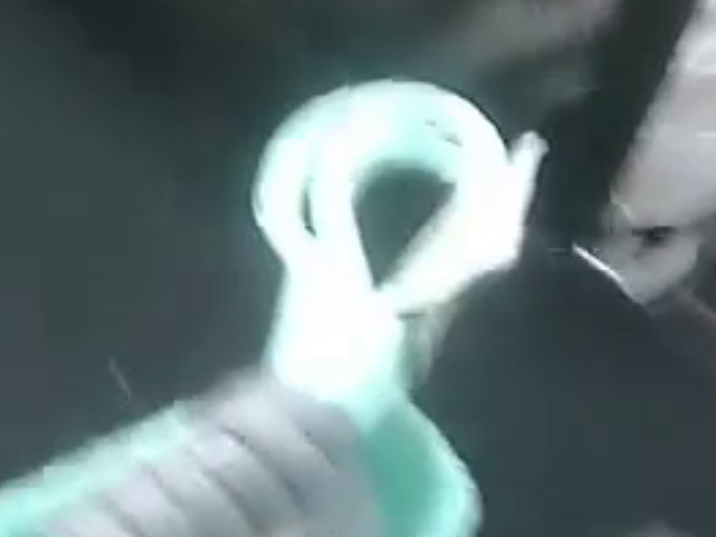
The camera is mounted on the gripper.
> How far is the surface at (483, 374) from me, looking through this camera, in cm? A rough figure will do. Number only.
42
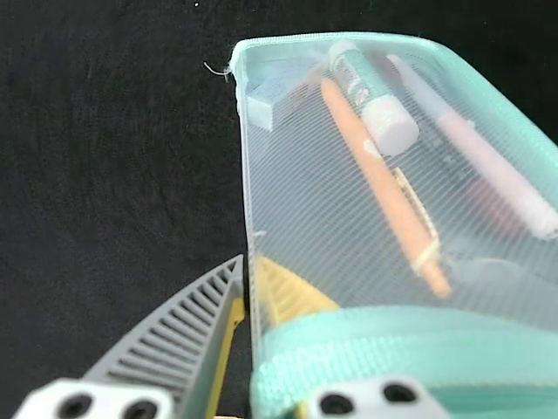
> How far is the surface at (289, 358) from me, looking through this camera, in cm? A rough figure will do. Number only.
8
